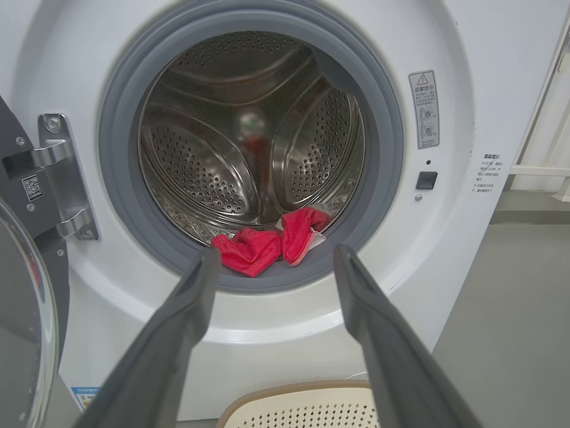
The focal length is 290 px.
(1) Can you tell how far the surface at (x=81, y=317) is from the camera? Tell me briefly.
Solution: Depth: 35.1 centimetres.
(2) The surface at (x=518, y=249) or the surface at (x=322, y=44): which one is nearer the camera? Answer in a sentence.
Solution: The surface at (x=322, y=44) is in front.
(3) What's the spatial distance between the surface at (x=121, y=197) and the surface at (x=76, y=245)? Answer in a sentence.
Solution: It comes to 8.6 centimetres.
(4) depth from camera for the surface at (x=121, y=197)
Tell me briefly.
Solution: Roughly 30.0 centimetres.
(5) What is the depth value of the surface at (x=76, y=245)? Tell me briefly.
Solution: Approximately 31.9 centimetres.
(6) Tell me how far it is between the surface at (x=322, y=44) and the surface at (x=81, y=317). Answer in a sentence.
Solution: It's about 41.6 centimetres.
